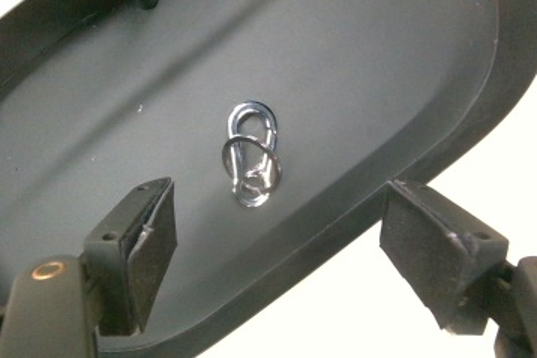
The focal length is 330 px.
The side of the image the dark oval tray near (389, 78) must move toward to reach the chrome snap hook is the left.
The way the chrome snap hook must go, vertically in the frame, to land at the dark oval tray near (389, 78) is up.
